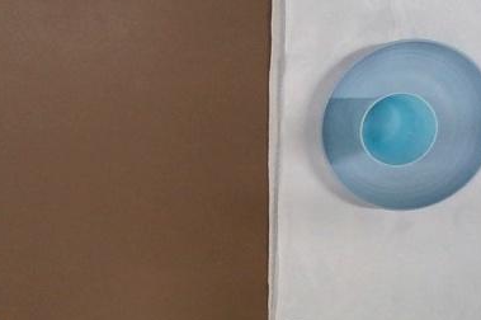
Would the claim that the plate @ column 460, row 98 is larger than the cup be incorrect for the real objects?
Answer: no
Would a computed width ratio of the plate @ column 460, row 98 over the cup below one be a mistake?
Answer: yes
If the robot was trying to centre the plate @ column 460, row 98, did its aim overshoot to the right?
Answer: no
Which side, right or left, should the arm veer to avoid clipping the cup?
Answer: left
